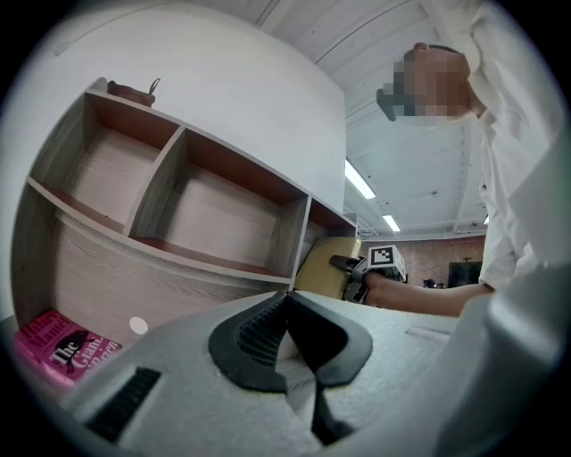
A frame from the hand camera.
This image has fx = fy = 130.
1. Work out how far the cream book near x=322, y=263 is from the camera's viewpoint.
0.42 meters.
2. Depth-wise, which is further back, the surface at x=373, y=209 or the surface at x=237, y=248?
The surface at x=373, y=209.
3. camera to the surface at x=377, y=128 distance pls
1.35 meters.
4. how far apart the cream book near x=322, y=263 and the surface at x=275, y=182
0.29 meters.
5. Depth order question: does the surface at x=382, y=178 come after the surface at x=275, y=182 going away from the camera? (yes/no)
Yes.
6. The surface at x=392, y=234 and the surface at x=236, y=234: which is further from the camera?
The surface at x=392, y=234.
